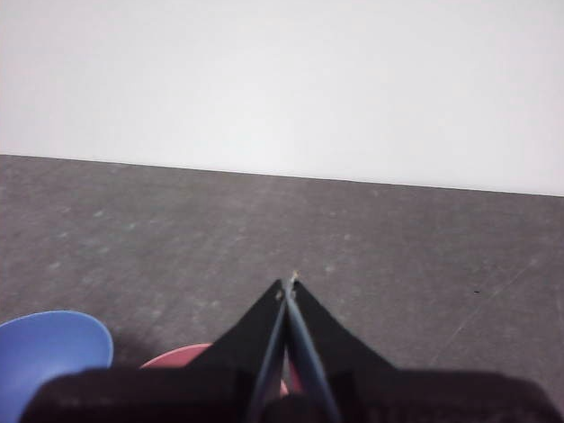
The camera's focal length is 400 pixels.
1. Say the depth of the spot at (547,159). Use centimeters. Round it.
70
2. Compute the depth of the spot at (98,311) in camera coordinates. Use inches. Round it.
20
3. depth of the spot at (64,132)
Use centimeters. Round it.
87
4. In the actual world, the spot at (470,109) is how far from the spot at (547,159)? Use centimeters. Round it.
16
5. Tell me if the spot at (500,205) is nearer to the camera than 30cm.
No.
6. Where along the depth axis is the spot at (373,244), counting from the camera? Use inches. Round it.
24
